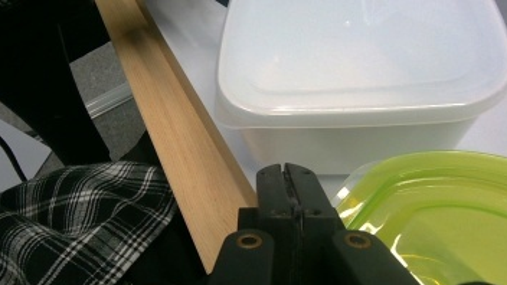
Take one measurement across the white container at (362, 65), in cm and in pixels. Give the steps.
True size ≈ 11.5 cm
Edge pixels: (218, 87), (506, 87)
Apparent size = 506 − 218 = 288 px
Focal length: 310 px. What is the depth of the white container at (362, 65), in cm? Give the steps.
Distance from the camera = focal length × true size ÷ apparent size = 310 × 11.5 ÷ 288 = 12.4 cm
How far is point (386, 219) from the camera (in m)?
0.145
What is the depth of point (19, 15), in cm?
30.3
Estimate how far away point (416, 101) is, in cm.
12.1
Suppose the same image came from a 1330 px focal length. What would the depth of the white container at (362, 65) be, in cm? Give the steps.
Distance from the camera = focal length × true size ÷ apparent size = 1330 × 11.5 ÷ 288 = 53.1 cm
